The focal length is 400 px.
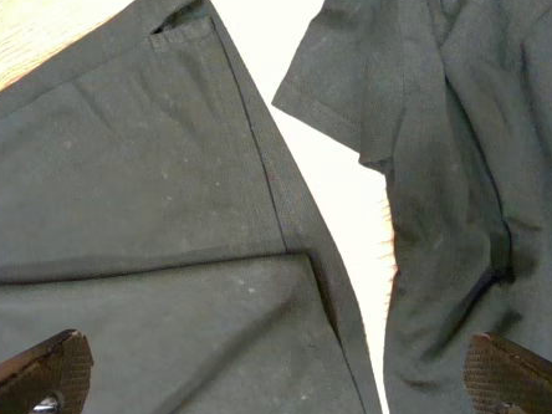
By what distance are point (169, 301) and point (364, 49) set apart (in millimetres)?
223

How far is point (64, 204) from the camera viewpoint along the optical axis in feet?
1.032

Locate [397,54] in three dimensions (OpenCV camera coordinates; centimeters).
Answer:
(6.9, -8.7, 22.7)

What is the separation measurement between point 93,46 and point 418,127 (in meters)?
0.229

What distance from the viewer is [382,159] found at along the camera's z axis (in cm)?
23.5

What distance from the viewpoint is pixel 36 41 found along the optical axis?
29.6 centimetres

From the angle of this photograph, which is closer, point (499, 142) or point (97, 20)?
point (499, 142)

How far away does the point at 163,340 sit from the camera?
0.312m

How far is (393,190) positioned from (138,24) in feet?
0.667

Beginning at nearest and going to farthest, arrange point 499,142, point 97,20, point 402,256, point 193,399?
point 499,142
point 402,256
point 97,20
point 193,399

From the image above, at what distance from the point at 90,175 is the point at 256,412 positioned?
8.57 inches

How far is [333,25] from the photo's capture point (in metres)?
0.239

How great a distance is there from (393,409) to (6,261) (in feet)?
1.072

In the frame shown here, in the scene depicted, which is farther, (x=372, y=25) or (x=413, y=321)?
(x=413, y=321)

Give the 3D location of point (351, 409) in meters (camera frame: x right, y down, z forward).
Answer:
(0.053, 0.144, 0.286)

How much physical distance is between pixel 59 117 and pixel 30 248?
11.1cm

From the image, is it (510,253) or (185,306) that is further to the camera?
(185,306)

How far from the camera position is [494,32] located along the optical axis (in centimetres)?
22.1

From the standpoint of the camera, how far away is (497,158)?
0.743 feet

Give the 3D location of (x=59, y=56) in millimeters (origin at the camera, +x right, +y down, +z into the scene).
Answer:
(-159, -110, 293)

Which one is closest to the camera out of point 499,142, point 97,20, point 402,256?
point 499,142

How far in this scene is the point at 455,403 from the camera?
0.865 feet

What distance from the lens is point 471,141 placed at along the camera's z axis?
229 mm
